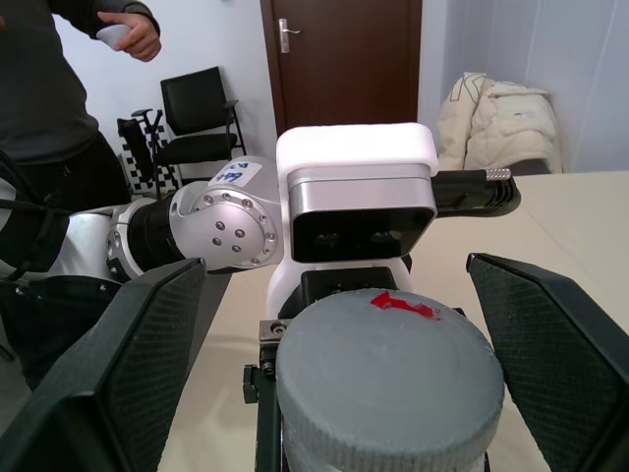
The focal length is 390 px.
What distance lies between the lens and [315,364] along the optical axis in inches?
2.98

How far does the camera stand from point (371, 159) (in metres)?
0.10

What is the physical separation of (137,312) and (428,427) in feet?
0.17

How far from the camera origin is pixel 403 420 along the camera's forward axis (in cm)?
6.5

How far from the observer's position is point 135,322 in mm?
64

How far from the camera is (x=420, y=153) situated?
10.3 cm

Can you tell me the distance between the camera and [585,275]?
0.41 meters

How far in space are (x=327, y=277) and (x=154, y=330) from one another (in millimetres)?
74

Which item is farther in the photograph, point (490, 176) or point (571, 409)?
point (490, 176)

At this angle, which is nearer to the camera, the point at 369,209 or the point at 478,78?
the point at 369,209

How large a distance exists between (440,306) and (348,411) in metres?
0.04

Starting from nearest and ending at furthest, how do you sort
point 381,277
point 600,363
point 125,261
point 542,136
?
point 600,363
point 381,277
point 125,261
point 542,136

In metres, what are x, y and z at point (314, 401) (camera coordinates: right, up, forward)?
(0.001, -0.030, 0.069)

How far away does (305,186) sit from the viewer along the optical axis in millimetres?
100

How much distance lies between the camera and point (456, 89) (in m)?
1.26

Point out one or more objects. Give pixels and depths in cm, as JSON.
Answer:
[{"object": "lid", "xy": [385, 366], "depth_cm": 7.5}]

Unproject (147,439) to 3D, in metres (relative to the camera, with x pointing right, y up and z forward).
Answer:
(-0.028, -0.036, 0.067)
